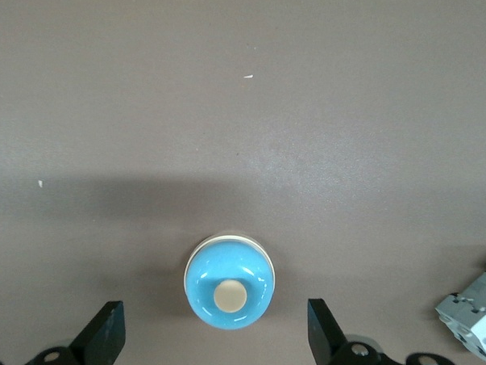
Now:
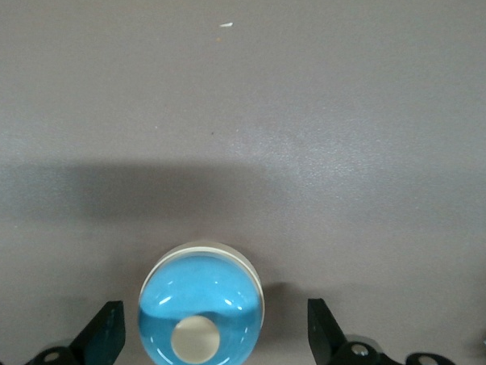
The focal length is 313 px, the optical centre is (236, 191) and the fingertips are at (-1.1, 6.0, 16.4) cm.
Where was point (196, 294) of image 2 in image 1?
[229, 267]
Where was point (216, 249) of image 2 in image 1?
[240, 237]
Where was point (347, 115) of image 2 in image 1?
[335, 141]
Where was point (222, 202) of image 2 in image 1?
[244, 203]
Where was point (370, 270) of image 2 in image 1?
[351, 255]
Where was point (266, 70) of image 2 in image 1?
[277, 109]
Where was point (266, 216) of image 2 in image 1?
[276, 214]
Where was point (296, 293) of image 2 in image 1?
[297, 271]
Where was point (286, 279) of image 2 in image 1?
[290, 261]
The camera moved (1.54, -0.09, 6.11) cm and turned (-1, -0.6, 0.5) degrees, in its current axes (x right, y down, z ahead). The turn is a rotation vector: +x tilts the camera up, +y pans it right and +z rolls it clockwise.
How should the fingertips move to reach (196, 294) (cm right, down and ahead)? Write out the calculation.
In image 1: (229, 267)
Lens distortion: small
Without the rotation = (229, 267) rotated by (1, 0.6, -0.5) degrees = (233, 261)
Disparity in x = 233 - 196 = 37 px
Pixels from centre = 233 - 236 = -3 px
Depth = (focal length × move right - pixels from centre × move ahead) / disparity = (313 × 1.54 - (-3) × 6.11) / 37 = (482.02 - (-18.33)) / 37 = 500.35 / 37 = 13.5 cm
Right of the camera = (x - centre x) × depth / focal length = (196 - 236) × 13.5 / 313 = -1.7 cm
Down from the camera = (y - centre y) × depth / focal length = (294 - 191) × 13.5 / 313 = 4.4 cm
Offset = (right, down, depth) - fingertips = (-1.7, 4.4, 13.5) - (-1.1, 6.0, 16.4) = (-0.6, -1.6, -2.9) cm
Is that point where the fingertips would close? no
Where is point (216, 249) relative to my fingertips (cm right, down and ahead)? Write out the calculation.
In image 1: (240, 237)
Lens distortion: small
Without the rotation = (240, 237) rotated by (1, 0.6, -0.5) degrees = (244, 231)
Disparity in x = 244 - 216 = 28 px
Pixels from centre = 244 - 236 = 8 px
Depth = (focal length × move right - pixels from centre × move ahead) / disparity = (313 × 1.54 - 8 × 6.11) / 28 = (482.02 - 48.88) / 28 = 433.14 / 28 = 15.5 cm
Right of the camera = (x - centre x) × depth / focal length = (216 - 236) × 15.5 / 313 = -1.0 cm
Down from the camera = (y - centre y) × depth / focal length = (249 - 191) × 15.5 / 313 = 2.9 cm
Offset = (right, down, depth) - fingertips = (-1.0, 2.9, 15.5) - (-1.1, 6.0, 16.4) = (0.1, -3.1, -0.9) cm
Is that point where the fingertips would close? no
